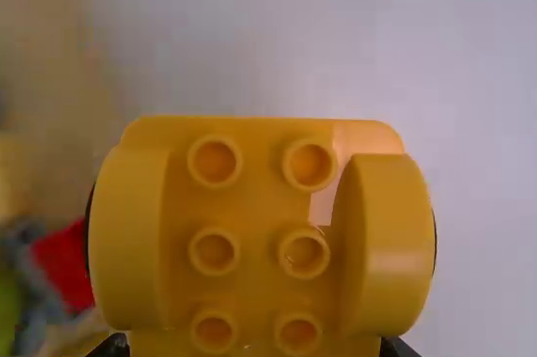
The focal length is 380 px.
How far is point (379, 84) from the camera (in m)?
0.149
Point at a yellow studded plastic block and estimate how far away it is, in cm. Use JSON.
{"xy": [255, 310], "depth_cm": 7.3}
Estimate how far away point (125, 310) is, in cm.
6.7
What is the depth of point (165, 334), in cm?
7.5
